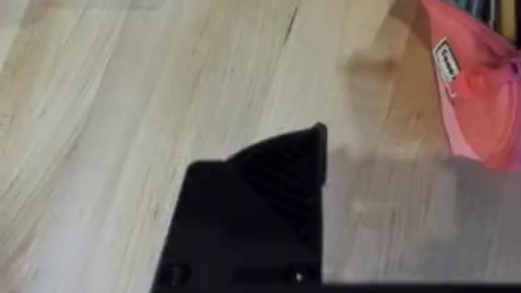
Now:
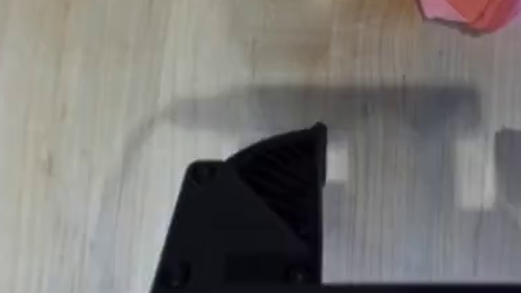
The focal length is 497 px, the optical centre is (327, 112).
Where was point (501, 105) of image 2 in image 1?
[503, 232]
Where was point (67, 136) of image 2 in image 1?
[172, 194]
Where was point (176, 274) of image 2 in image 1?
on the gripper
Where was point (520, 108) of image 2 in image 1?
[519, 238]
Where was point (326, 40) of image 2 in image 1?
[372, 156]
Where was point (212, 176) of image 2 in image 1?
on the gripper
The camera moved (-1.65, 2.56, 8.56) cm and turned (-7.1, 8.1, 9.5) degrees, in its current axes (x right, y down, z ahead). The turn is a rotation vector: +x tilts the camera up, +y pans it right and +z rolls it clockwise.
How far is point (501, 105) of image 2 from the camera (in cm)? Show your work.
In image 1: (503, 232)
Lens distortion: small
With the camera's turn undone = (503, 232) rotated by (7.1, -8.1, -9.5) degrees = (436, 142)
Parallax in x = 436 - 501 = -65 px
Pixels from centre = 436 - 327 = 109 px
Depth = (focal length * move right - pixels from centre * move ahead) / parallax = (497 * (-1.65) - 109 * 8.56) / (-65) = (-820.05 - 933.04) / (-65) = -1753.09 / (-65) = 27.0 cm
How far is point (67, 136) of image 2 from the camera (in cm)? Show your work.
In image 1: (172, 194)
Lens distortion: small
With the camera's turn undone = (172, 194) rotated by (7.1, -8.1, -9.5) degrees = (106, 166)
Parallax in x = 106 - 67 = 39 px
Pixels from centre = 106 - 327 = -221 px
Depth = (focal length * move right - pixels from centre * move ahead) / parallax = (497 * (-1.65) - (-221) * 8.56) / 39 = (-820.05 - (-1891.76)) / 39 = 1071.71 / 39 = 27.5 cm
